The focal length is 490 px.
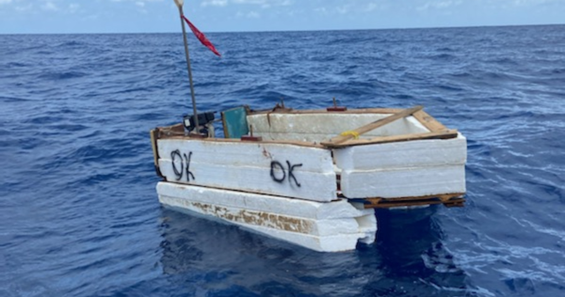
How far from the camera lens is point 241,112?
416 inches

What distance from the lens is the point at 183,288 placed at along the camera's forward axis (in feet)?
22.7

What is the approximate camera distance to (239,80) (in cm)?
2686

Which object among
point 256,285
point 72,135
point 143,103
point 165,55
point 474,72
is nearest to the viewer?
point 256,285

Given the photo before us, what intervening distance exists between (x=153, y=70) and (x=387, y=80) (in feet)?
51.8

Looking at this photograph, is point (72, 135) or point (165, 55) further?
point (165, 55)

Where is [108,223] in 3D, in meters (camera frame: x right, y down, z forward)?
(-3.39, 1.47, 9.47)

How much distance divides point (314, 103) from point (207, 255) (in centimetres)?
1302

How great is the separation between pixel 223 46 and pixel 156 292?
176ft

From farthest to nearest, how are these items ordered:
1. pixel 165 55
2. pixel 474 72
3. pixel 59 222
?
pixel 165 55, pixel 474 72, pixel 59 222

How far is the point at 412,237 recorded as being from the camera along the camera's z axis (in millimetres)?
8117

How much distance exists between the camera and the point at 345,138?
23.8ft

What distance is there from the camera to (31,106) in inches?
842

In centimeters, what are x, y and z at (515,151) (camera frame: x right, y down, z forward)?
(609, 7, 1267)

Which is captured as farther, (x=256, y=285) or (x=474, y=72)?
(x=474, y=72)

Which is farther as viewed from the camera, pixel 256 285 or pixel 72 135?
pixel 72 135

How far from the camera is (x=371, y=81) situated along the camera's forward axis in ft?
79.8

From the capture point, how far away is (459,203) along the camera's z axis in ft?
23.4

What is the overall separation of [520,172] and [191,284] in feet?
26.8

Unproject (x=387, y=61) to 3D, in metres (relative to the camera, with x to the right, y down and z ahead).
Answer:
(7.64, -6.31, 35.25)

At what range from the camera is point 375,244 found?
7.82 metres

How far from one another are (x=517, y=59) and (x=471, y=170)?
26.2 metres

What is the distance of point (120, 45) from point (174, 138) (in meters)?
55.8
